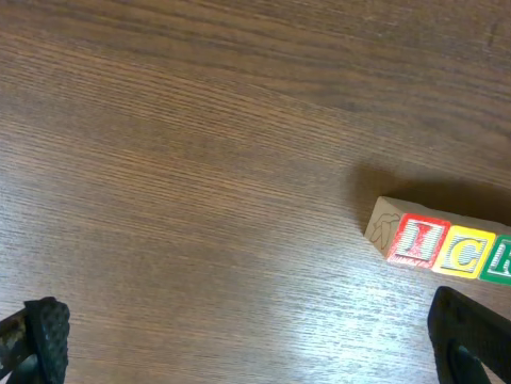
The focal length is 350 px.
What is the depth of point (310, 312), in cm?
23.7
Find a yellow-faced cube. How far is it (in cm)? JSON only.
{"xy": [467, 244], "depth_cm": 19.7}
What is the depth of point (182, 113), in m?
0.192
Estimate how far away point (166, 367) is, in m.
0.241
